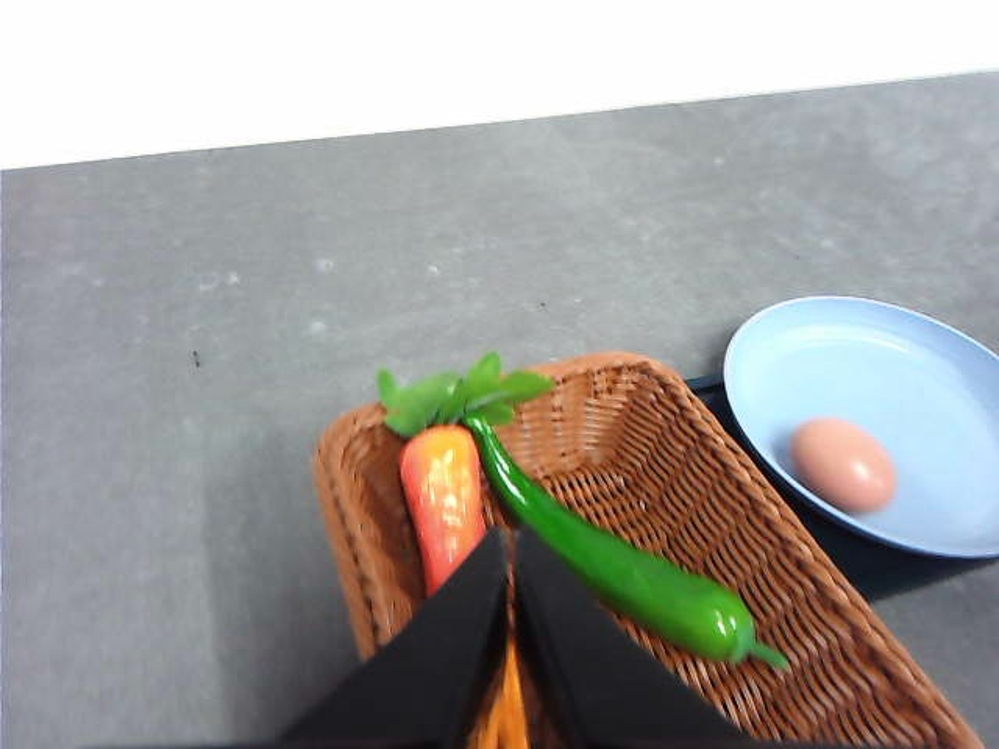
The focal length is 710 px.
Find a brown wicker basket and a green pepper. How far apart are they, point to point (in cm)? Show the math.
Brown wicker basket: pixel (622, 443), depth ≈ 40.5 cm
Green pepper: pixel (695, 612), depth ≈ 30.8 cm
Gap across the image ≈ 6.6 cm
Depth gap = 40.5 − 30.8 = 9.7 cm
Straight-line distance = √(gap across the image² + depth gap²) = √(6.6² + 9.7²) = 11.7 cm
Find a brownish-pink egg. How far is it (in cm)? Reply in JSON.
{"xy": [840, 461], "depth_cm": 39.6}
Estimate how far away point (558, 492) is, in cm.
39.0
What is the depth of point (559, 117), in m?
0.768
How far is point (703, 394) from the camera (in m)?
0.465
